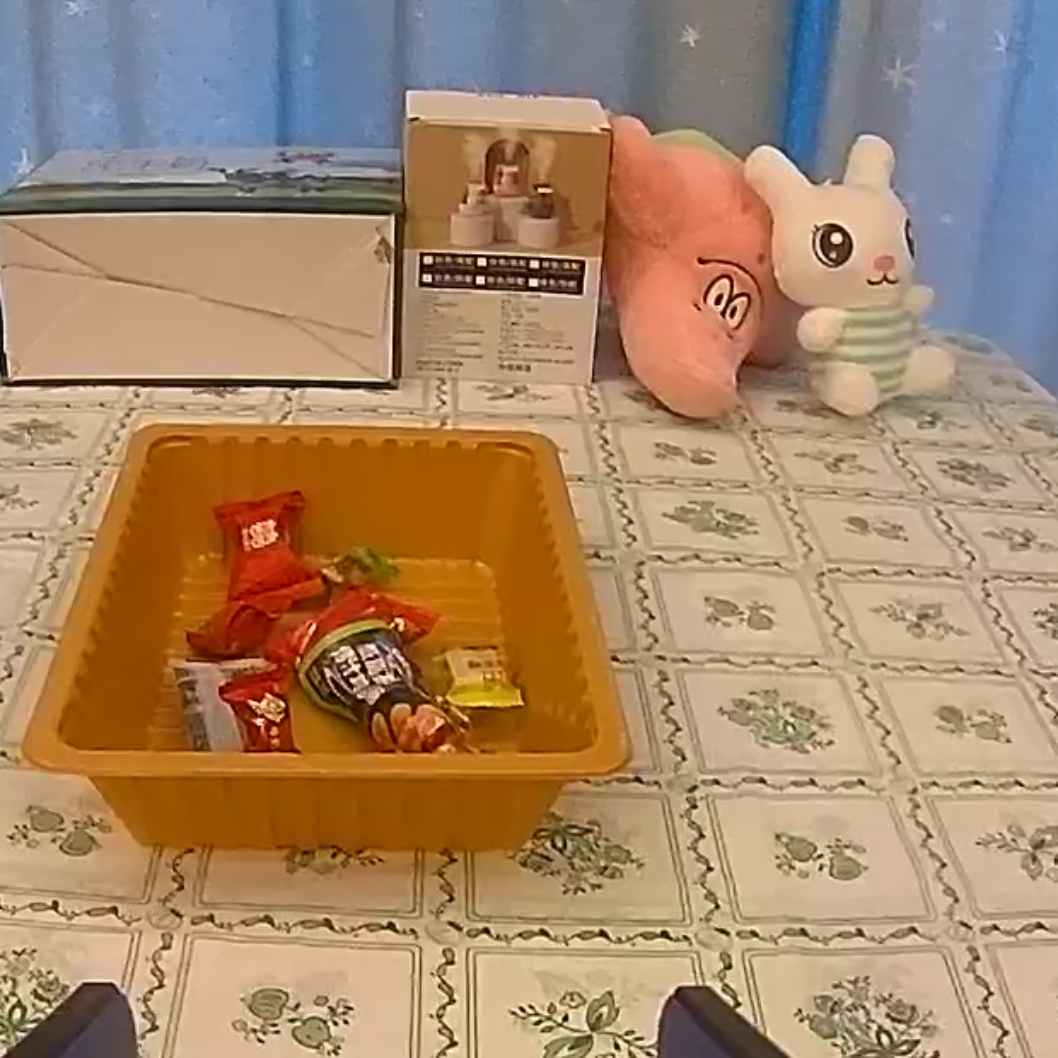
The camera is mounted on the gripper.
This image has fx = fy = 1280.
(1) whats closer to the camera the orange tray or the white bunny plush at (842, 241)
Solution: orange tray
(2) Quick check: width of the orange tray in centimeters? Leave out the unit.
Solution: 21.2
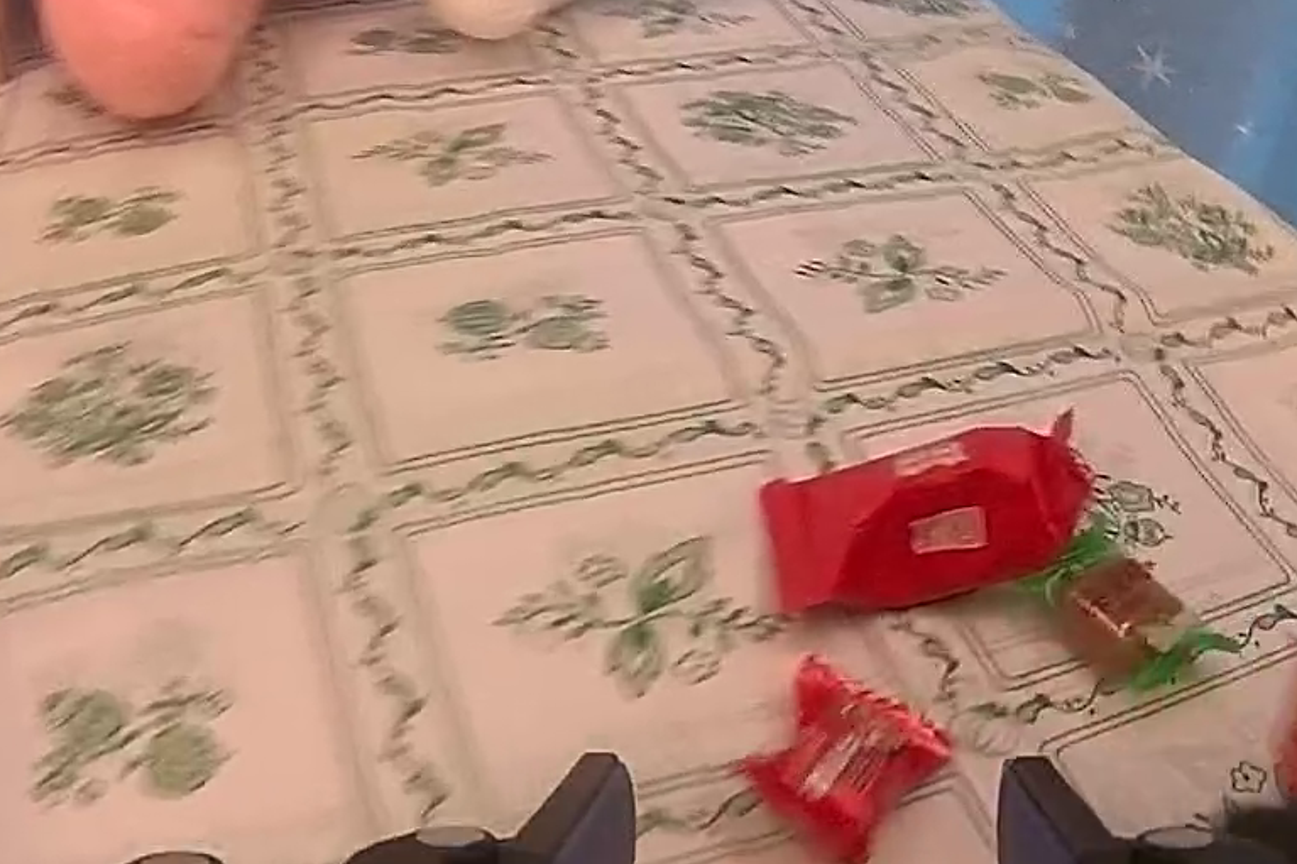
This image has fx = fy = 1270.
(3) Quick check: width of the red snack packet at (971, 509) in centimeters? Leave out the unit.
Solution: 2.9
